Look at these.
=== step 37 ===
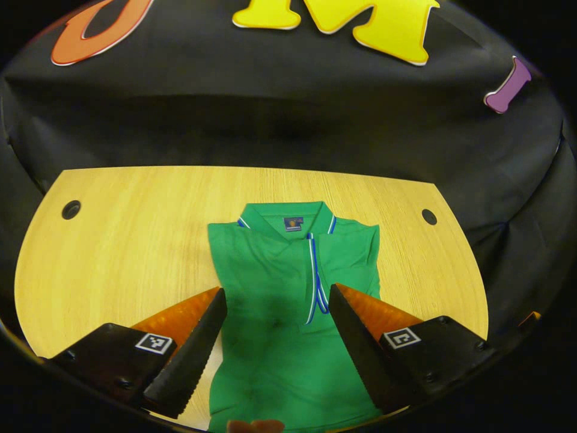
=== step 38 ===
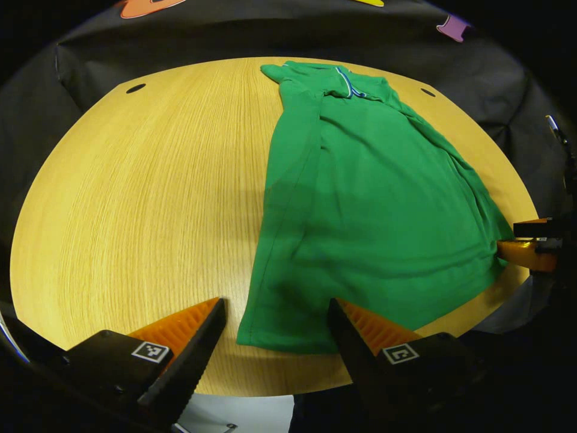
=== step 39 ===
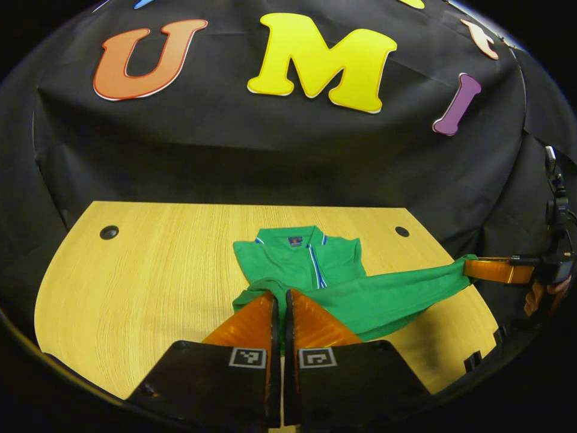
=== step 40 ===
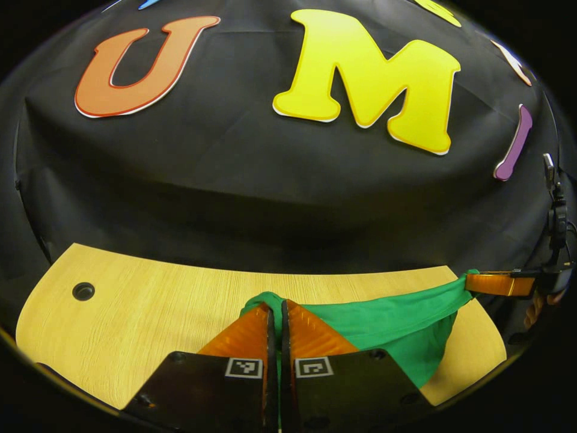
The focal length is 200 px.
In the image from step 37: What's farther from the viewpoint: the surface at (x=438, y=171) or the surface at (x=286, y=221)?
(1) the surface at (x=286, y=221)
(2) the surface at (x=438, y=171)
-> 2
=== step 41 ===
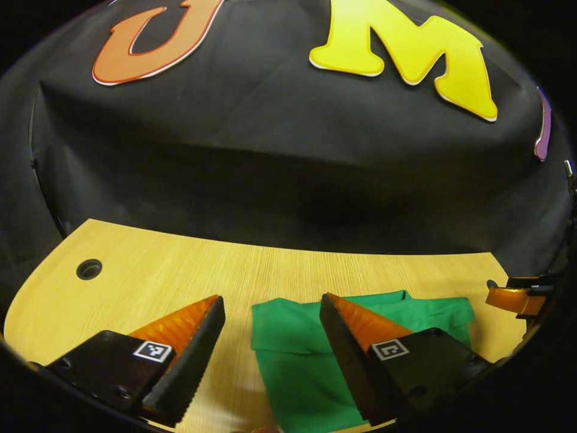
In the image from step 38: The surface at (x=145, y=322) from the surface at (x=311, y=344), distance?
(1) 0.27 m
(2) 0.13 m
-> 2
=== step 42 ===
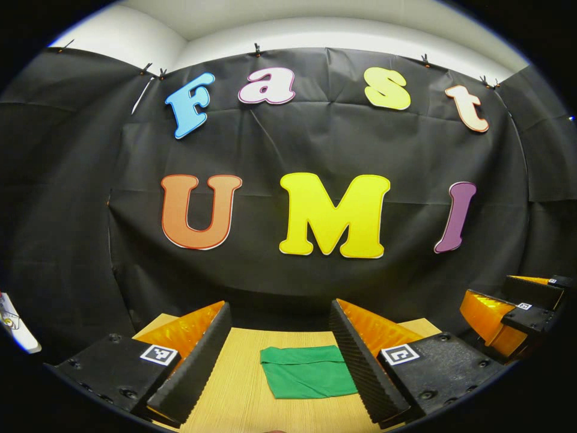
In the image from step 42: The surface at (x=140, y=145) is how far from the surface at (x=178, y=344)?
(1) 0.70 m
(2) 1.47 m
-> 1
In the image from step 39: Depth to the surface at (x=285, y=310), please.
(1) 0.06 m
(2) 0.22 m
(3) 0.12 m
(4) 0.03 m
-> 3
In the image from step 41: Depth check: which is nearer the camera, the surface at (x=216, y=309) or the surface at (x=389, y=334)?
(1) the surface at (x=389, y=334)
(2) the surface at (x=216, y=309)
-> 1
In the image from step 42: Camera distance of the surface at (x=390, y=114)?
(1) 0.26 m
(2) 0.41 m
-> 2
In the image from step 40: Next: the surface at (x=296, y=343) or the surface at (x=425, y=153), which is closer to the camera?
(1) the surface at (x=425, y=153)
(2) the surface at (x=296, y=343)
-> 2
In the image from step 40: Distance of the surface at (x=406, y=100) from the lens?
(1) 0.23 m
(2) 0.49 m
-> 1
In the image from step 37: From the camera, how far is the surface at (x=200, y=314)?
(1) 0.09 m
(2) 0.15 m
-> 1
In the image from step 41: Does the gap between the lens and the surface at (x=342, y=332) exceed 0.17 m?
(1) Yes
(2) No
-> 2
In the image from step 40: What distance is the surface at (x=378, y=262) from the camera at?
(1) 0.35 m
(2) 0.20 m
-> 1
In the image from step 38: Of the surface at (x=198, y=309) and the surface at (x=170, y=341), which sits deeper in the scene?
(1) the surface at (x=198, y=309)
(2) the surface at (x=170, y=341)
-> 1
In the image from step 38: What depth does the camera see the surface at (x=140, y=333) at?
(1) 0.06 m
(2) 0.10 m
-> 1
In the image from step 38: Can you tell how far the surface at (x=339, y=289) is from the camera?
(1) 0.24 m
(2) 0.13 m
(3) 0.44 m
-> 2
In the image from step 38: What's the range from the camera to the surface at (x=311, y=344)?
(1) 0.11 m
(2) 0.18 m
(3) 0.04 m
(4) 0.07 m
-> 1
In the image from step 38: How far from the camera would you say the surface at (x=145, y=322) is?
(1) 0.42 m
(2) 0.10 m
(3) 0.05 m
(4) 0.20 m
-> 2
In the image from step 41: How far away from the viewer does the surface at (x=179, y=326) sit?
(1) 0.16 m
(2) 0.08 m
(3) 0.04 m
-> 2
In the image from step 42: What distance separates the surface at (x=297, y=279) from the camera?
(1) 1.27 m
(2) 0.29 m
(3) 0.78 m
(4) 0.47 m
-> 4
